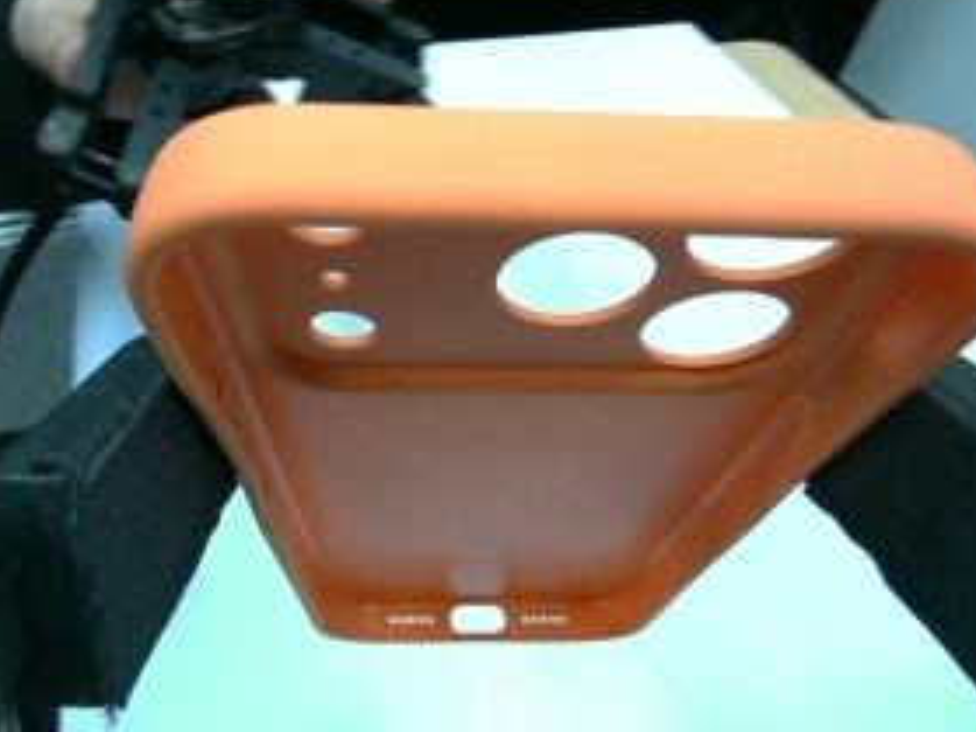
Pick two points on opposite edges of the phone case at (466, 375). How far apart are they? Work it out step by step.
True size ~ 6.9 cm
Opposite edges: (165, 365), (910, 390)
Size in the image = sqrt((910 - 165)**2 + (390 - 365)**2) = 745 px
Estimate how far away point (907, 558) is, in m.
0.080
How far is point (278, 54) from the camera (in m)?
0.260
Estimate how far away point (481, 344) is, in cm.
7.9
